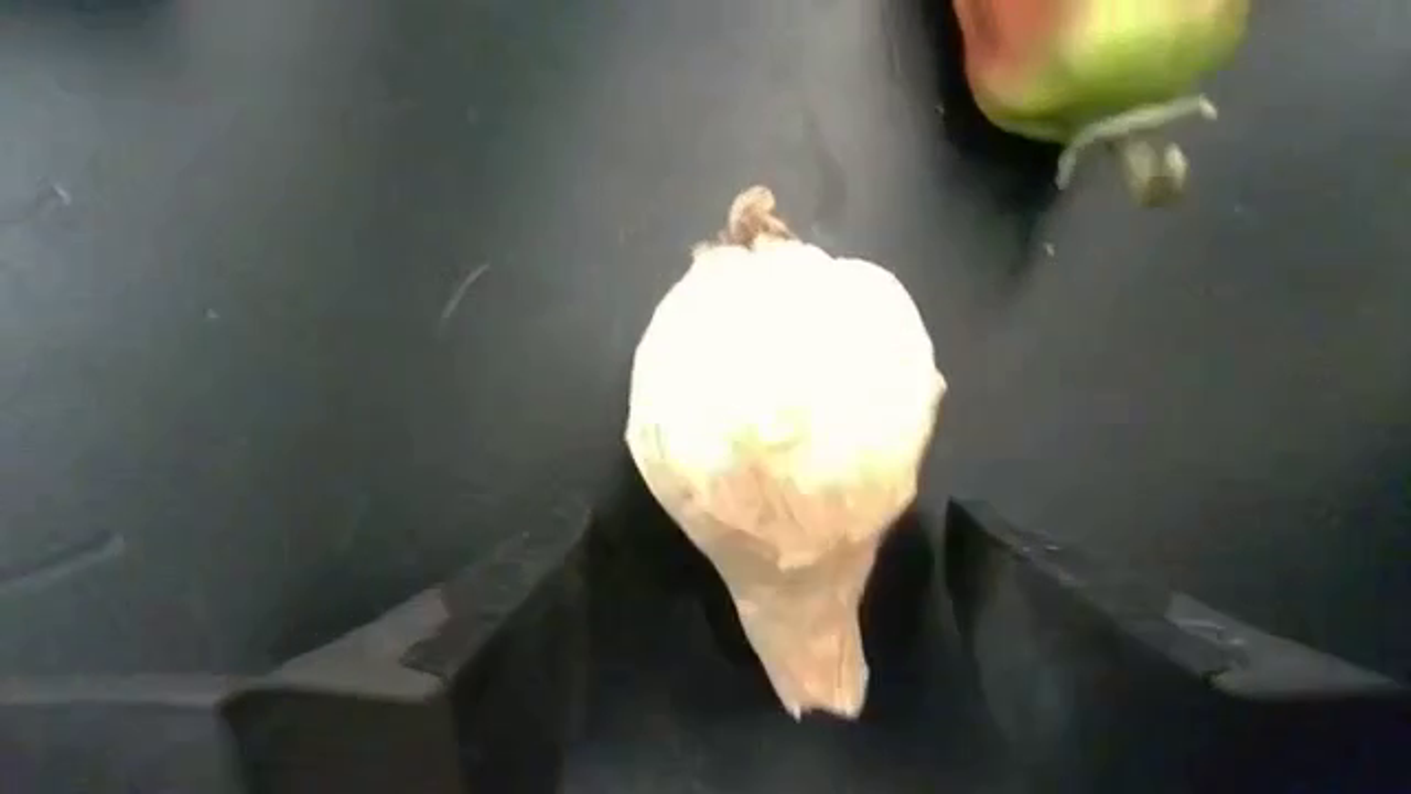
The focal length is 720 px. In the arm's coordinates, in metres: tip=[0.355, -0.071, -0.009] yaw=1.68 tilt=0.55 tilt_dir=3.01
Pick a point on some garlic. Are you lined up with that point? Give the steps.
Garlic: pixel (785, 378)
Spot straight below the gripper: (777, 528)
Error right in the picture ≈ -0.009 m
Error up in the picture ≈ 0.014 m
Picture right, in the arm's axes = (cos(yaw), sin(yaw)) = (cos(1.68), sin(1.68)) = (-0.109, 0.994)
Picture up, in the arm's axes = (-sin(yaw), cos(yaw)) = (-0.994, -0.109)
Move = error right × picture right + error up × picture up = -0.009 × (-0.109, 0.994) + 0.014 × (-0.994, -0.109) = (-0.013, -0.010) m
New position = tip + move = (0.355, -0.071) + (-0.013, -0.010) = (0.342, -0.081) m
Length of the move = √((-0.013)² + (-0.010)²) = 0.016 m
Lined up (within 0.02 m)? 0.016 < 0.02, so yes
